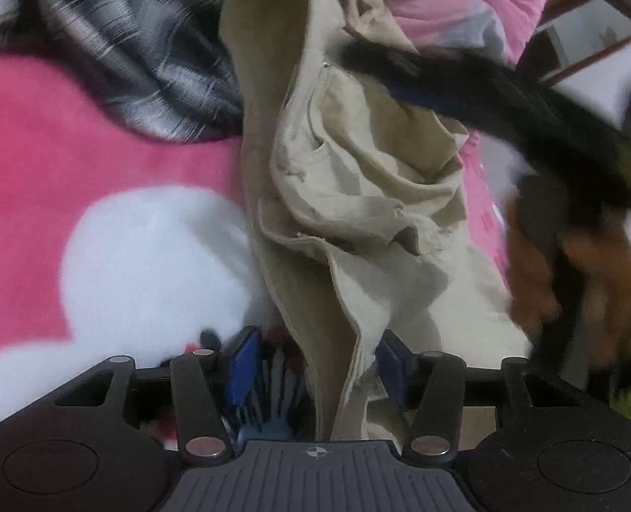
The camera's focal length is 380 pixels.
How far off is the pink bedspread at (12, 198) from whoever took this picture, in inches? ~3.7 inches
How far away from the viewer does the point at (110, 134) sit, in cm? ~14.0 centimetres
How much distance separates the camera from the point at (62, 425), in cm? ~6.0 centimetres
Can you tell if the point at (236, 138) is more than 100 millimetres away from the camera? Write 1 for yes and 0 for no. 1
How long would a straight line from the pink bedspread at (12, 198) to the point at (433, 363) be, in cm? ~14.2 centimetres
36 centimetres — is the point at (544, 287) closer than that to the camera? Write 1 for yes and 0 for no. 1
